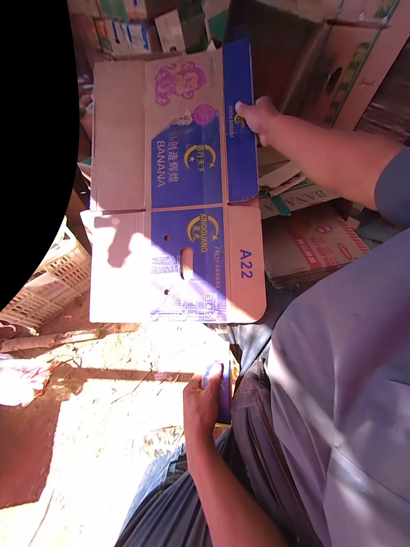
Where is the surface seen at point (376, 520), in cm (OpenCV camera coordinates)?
(11.8, 17.0, 12.3)

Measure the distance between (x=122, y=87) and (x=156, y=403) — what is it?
1.038m

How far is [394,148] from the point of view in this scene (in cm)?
28.5

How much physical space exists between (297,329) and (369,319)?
0.387ft

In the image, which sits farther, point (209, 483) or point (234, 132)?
point (234, 132)

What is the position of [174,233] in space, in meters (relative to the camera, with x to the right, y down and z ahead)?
(-0.073, -0.096, 0.430)

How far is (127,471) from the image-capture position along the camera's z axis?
23.93 inches

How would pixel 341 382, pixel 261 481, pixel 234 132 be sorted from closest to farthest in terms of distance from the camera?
pixel 341 382 → pixel 261 481 → pixel 234 132

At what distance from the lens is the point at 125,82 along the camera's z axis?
467 millimetres

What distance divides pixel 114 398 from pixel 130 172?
820 mm

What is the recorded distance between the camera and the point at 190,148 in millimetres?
436

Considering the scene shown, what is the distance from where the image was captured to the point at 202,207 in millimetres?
428

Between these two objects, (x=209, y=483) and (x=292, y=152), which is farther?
(x=292, y=152)

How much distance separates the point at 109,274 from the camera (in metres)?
0.446

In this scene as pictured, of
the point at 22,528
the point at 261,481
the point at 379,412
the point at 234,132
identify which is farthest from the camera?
the point at 22,528

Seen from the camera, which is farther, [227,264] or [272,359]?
[227,264]

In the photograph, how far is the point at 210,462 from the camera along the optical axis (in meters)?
0.273

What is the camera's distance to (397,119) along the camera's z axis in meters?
0.845

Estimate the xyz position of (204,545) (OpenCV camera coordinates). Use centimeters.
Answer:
(-0.1, 38.9, 25.5)

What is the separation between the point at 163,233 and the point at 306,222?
2.052ft

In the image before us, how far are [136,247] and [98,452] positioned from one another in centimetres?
76.7

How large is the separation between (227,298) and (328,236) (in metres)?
0.603

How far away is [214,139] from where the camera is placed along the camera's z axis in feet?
1.436
